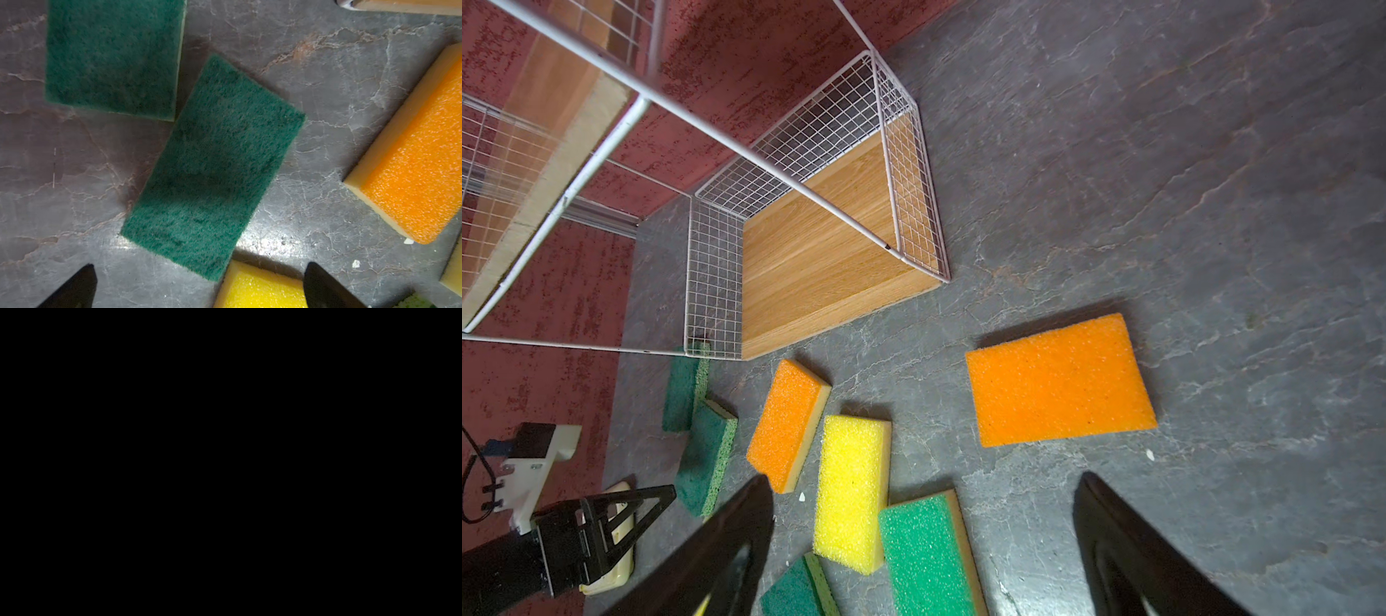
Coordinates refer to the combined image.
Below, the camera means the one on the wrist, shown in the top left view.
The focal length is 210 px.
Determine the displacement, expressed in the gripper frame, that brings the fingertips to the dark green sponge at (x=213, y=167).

10 mm to the right, then 24 mm up, then 50 mm forward.

